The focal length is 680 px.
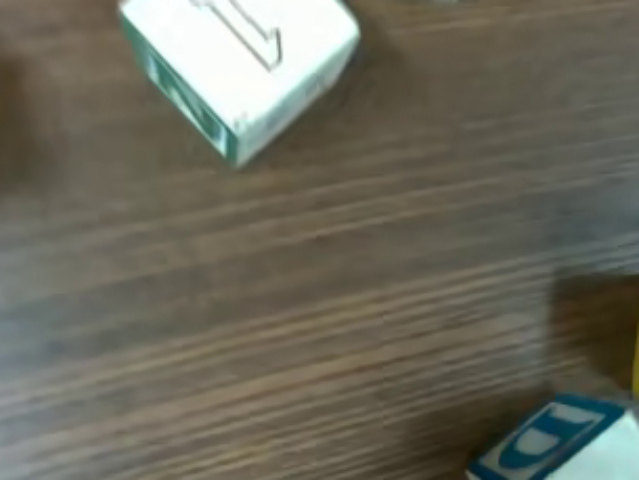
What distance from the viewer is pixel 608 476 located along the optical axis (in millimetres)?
122

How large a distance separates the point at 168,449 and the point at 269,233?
1.97 inches

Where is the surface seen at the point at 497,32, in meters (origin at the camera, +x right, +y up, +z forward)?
(0.043, 0.049, 0.162)

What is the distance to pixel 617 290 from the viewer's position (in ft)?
0.52

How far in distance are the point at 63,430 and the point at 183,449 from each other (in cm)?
2.4

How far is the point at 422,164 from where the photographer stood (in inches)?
6.14

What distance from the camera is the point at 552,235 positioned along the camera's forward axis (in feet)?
0.52

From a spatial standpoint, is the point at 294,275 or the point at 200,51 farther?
the point at 294,275

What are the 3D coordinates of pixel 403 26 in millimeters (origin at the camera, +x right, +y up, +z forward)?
(20, 49, 159)

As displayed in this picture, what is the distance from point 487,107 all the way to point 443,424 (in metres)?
0.07

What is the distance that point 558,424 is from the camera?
138 mm

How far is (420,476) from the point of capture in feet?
0.49

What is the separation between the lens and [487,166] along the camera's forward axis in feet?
0.52

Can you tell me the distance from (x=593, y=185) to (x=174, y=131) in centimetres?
9.8

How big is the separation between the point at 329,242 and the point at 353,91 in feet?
0.11

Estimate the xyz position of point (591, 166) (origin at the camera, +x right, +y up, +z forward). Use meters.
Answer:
(0.066, 0.018, 0.161)

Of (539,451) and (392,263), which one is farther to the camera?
(392,263)

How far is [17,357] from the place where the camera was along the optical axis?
142mm

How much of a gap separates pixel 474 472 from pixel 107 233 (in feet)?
0.30

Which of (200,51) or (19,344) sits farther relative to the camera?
(19,344)

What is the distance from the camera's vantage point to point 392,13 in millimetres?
159
